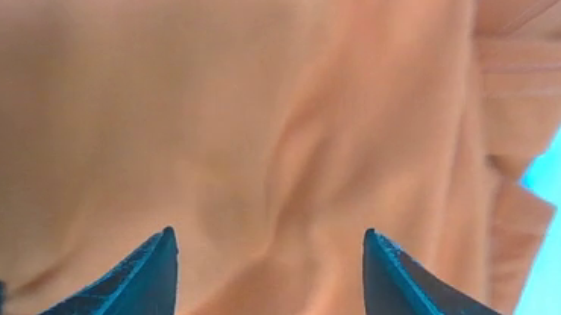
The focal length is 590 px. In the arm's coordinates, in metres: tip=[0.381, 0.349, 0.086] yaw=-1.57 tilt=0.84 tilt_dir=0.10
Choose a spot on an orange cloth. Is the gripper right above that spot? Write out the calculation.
Orange cloth: pixel (58, 64)
Going straight down, the gripper lands at: (288, 219)
Error right in the image ≈ -0.064 m
Error up in the image ≈ 0.050 m
Image right, in the arm's axes = (cos(yaw), sin(yaw)) = (cos(-1.57), sin(-1.57)) = (0.001, -1.000)
Image up, in the arm's axes = (-sin(yaw), cos(yaw)) = (1.000, 0.001)
Move = error right · image right + error up · image up = -0.064 · (0.001, -1.000) + 0.050 · (1.000, 0.001) = (0.050, 0.064) m
New position = tip + move = (0.381, 0.349) + (0.050, 0.064) = (0.431, 0.413) m
Distance to move = √(0.050² + 0.064²) = 0.081 m
Lined up (within 0.02 m)? 0.081 ≥ 0.02, so no
